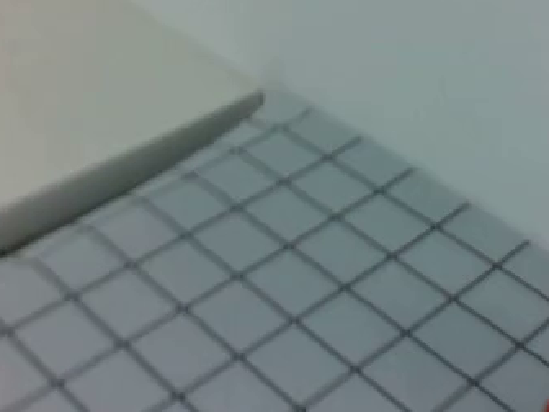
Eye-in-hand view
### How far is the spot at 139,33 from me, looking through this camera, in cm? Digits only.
81.7

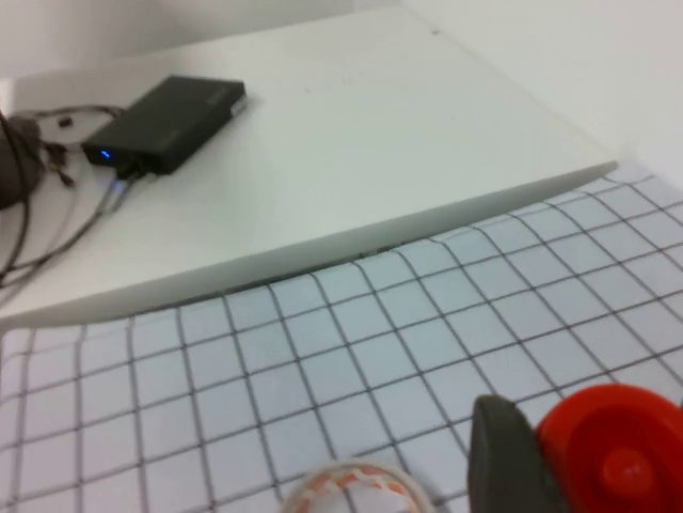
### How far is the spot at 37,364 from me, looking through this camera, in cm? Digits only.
51.5

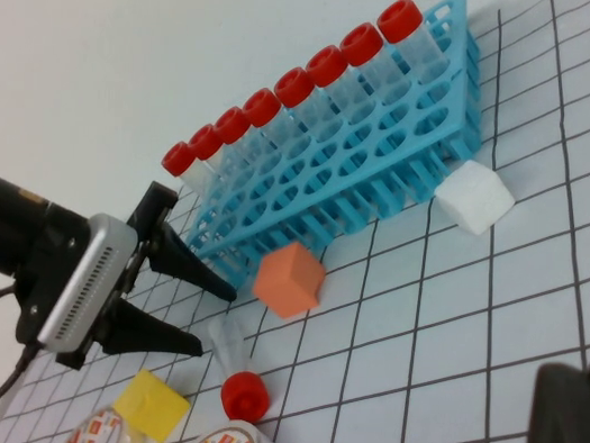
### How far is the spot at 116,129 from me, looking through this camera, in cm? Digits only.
80.3

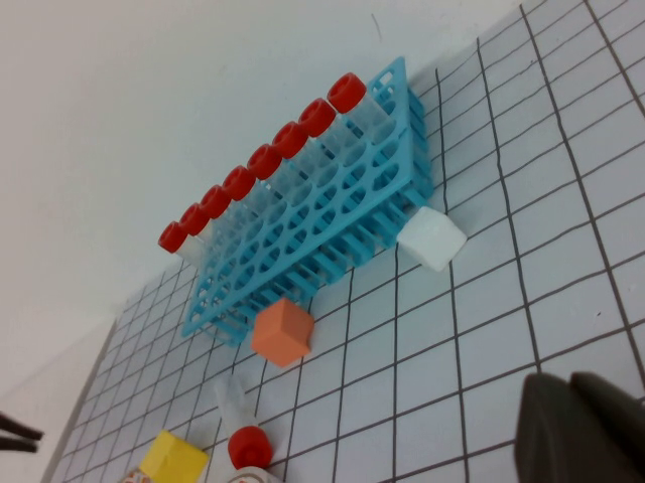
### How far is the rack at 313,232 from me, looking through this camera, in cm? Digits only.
49.2

